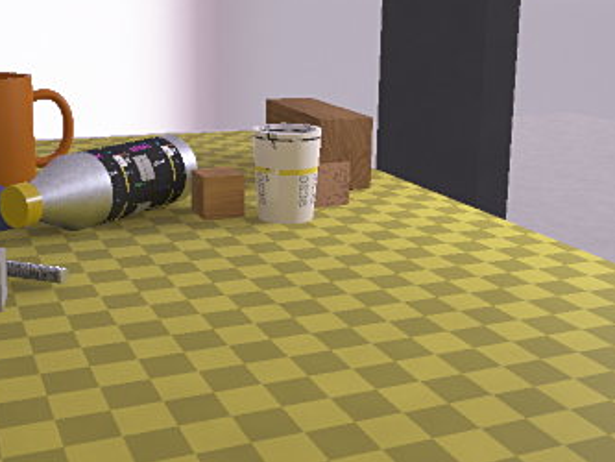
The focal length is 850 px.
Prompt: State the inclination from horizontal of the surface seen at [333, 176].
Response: 90 deg

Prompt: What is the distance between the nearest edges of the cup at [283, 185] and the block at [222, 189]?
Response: 0.8 cm

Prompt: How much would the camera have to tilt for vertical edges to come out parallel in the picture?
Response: 16 deg

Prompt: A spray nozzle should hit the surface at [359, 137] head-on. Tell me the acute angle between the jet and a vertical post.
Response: 90 deg

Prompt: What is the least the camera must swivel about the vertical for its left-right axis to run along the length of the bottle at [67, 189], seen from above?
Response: 59 deg

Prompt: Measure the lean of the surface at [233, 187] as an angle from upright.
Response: 0 deg

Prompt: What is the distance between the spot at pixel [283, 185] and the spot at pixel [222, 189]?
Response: 5.1 cm

